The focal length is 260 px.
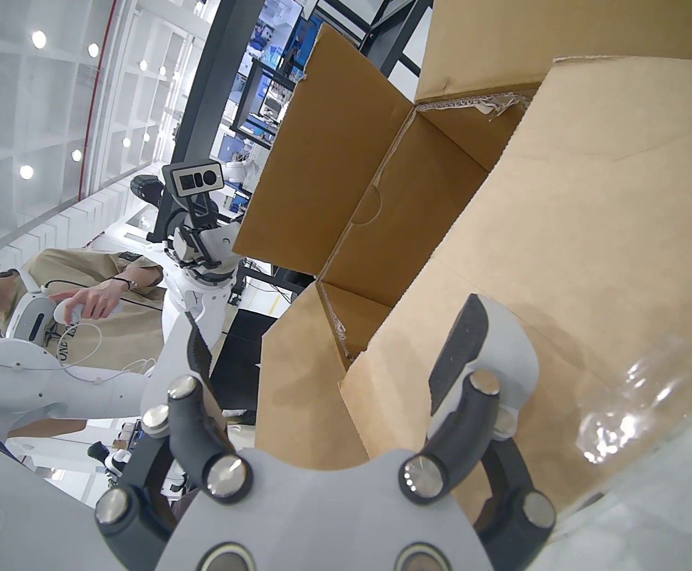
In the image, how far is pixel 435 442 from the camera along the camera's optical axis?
0.210 feet

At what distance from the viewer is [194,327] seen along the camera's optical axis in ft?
0.33

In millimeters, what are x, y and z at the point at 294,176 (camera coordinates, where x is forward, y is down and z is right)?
(295, -119, -60)

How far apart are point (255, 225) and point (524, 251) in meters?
0.28

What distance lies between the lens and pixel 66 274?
658 mm

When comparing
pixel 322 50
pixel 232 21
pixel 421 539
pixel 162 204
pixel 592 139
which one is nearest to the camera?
pixel 421 539

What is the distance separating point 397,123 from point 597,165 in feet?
0.77

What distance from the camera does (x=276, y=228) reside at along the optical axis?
320mm

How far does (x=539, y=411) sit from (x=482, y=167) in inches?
12.58

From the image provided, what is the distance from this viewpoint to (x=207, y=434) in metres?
0.06

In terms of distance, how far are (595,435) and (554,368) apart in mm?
23

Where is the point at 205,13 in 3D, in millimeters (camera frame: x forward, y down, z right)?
(3516, -4014, -2061)

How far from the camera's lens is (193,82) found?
50.1cm

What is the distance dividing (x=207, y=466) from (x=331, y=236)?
30.5 centimetres

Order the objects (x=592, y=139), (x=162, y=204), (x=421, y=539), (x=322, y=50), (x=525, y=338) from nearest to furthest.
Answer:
(x=421, y=539), (x=525, y=338), (x=592, y=139), (x=322, y=50), (x=162, y=204)

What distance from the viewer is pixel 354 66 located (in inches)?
9.90

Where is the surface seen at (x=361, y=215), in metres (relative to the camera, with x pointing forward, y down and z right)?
(0.335, -0.084, 0.018)

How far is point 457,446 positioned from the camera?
6.2cm

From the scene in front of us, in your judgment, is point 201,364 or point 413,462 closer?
point 413,462

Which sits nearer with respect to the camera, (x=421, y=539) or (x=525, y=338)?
(x=421, y=539)

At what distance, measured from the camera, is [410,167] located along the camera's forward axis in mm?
315

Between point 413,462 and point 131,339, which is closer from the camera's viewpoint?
point 413,462

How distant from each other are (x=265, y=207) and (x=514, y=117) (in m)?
0.25
